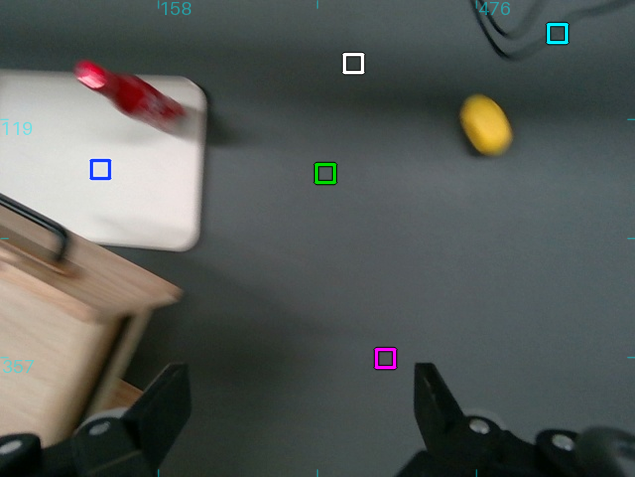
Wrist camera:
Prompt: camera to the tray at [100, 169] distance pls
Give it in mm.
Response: ~621 mm.

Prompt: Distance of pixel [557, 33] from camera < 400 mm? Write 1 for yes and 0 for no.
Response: 0

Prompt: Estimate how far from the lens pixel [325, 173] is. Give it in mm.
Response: ~596 mm.

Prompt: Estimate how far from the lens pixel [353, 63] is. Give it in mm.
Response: ~586 mm.

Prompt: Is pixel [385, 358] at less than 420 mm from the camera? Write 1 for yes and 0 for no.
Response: 0

